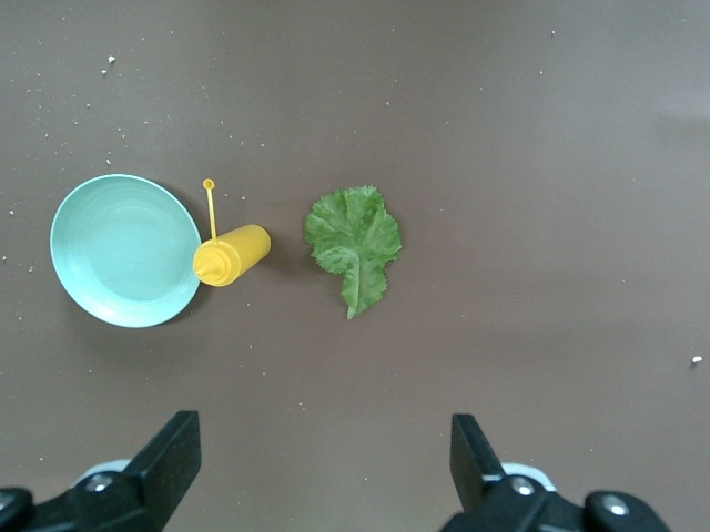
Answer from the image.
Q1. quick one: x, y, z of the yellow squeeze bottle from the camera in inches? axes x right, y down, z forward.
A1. [-5.1, -0.4, 16.2]

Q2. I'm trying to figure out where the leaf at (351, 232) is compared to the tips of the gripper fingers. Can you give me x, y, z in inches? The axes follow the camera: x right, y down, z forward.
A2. [0.1, -4.1, 14.9]

